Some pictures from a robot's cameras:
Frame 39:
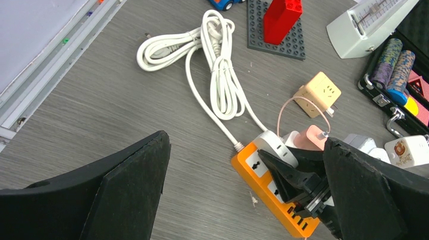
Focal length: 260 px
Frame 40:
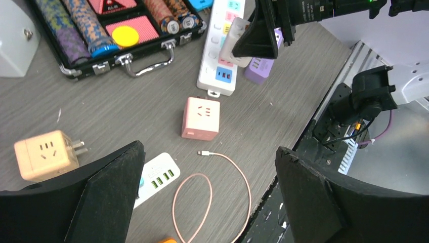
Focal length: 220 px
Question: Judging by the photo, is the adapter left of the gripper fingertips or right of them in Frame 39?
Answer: right

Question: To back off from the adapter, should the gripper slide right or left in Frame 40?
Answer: right

